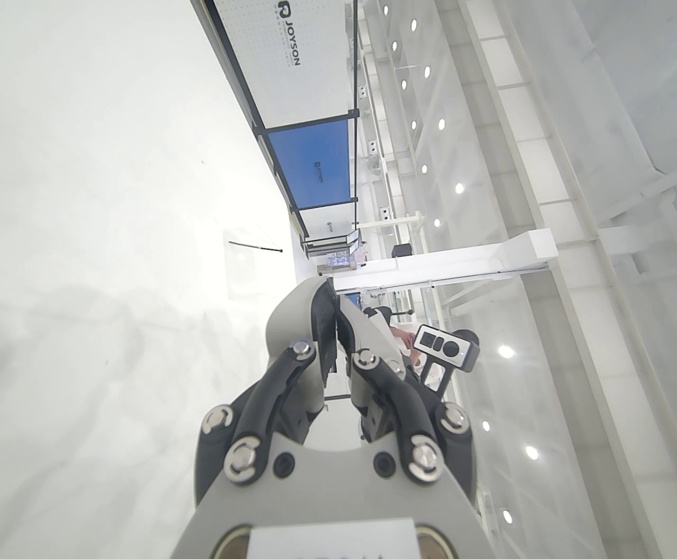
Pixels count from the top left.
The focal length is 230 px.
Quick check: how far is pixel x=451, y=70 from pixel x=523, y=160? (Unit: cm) approximately 214.5 cm
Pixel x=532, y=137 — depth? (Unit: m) approximately 3.267 m
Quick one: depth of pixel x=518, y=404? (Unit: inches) approximately 133.4 in
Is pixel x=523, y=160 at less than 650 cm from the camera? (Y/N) Y
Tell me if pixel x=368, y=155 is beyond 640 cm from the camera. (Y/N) N
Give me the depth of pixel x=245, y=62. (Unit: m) approximately 1.509 m
